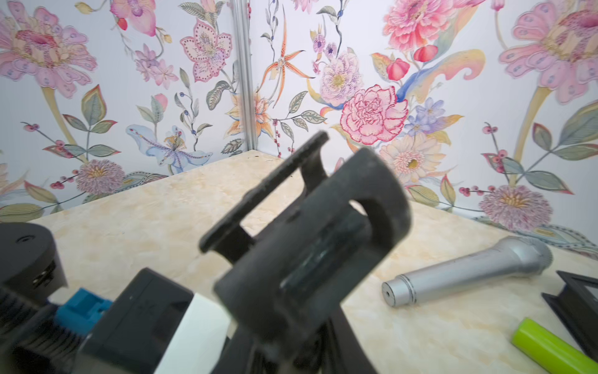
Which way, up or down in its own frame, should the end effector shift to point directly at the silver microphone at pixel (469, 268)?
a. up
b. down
b. down
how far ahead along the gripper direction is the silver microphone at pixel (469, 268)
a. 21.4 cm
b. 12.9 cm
b. 12.9 cm
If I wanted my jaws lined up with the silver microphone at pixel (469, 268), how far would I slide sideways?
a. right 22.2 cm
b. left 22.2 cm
a. right 22.2 cm
